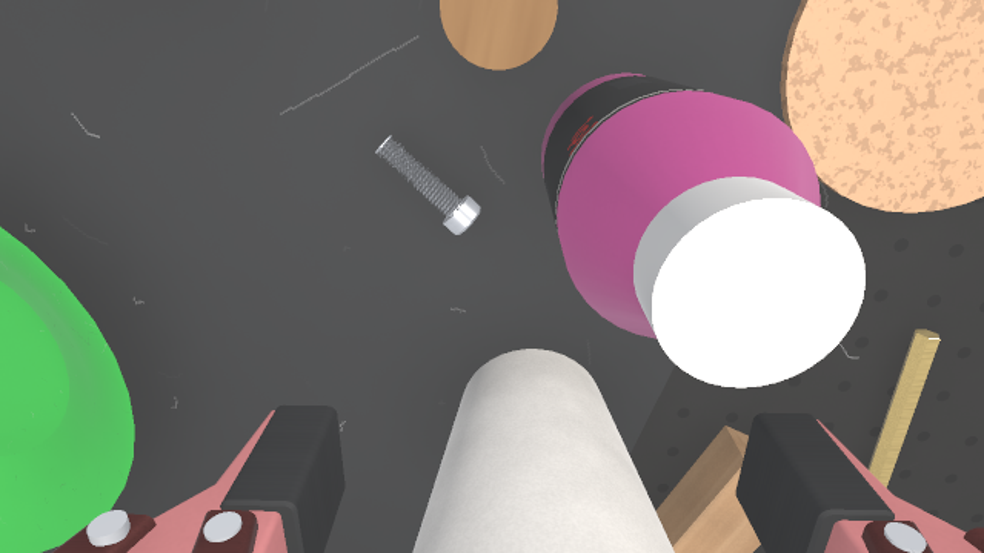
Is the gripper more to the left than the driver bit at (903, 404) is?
Yes
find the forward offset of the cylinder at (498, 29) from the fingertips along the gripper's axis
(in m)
0.072 meters
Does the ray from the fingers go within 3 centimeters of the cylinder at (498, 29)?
No
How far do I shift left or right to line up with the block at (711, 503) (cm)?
Right: 7.1 centimeters
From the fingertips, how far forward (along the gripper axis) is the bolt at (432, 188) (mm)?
92 millimeters
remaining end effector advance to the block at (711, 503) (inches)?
3.0 inches
